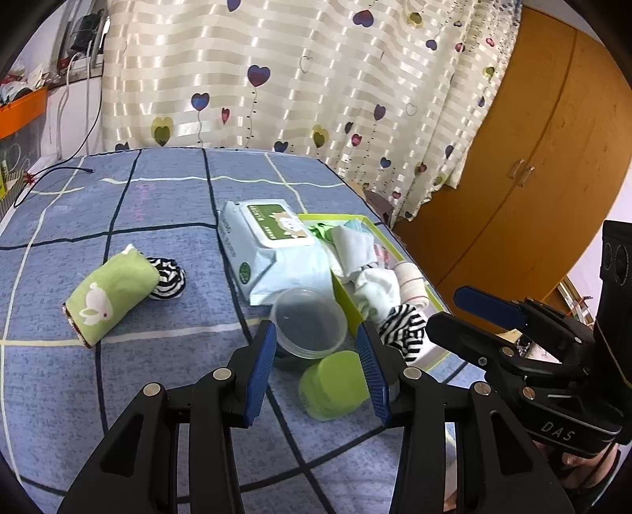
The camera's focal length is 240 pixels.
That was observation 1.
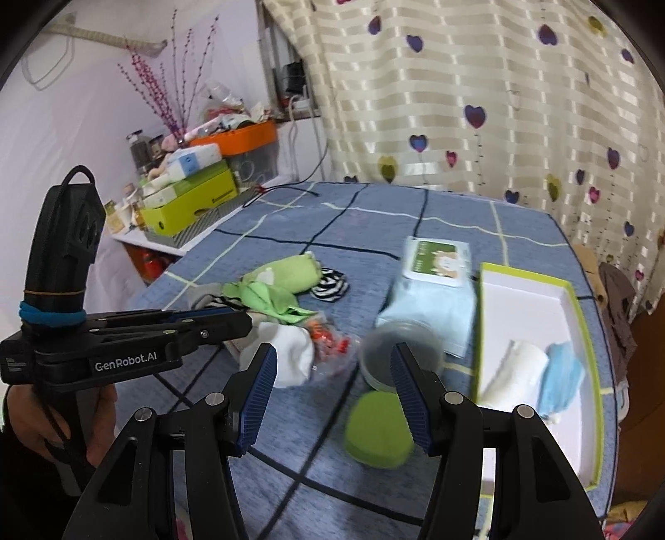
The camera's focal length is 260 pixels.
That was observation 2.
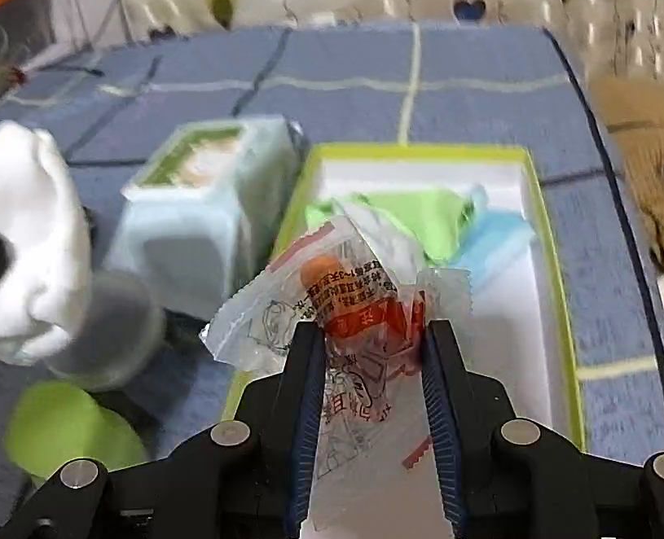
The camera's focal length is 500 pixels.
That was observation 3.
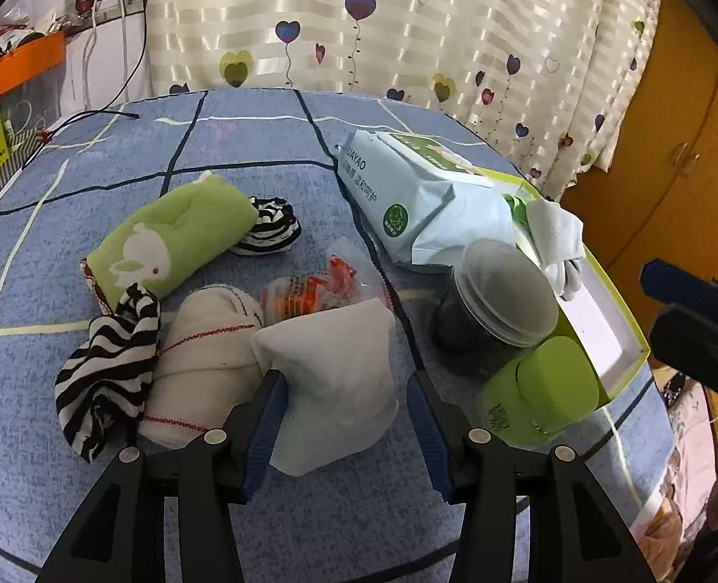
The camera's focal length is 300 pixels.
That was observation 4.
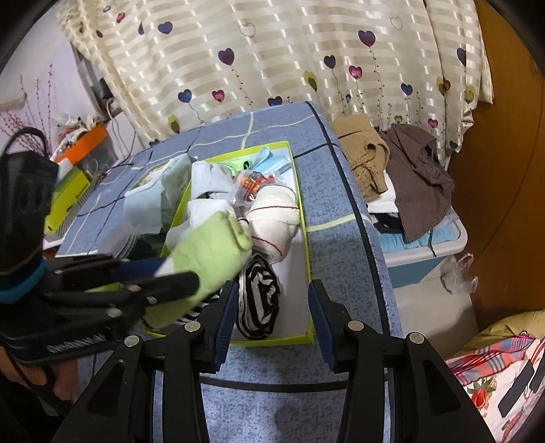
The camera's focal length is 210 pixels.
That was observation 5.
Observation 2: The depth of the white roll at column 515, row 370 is 18.7cm.
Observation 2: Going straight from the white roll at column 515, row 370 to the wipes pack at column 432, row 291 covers 11.7cm.
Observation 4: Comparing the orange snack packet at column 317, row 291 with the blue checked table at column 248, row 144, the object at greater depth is the blue checked table.
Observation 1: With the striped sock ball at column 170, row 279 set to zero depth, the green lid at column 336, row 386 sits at -4.5cm.
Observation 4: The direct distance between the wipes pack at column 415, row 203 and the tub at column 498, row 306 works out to 9.0cm.
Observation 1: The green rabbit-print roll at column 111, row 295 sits 16.9cm from the camera.
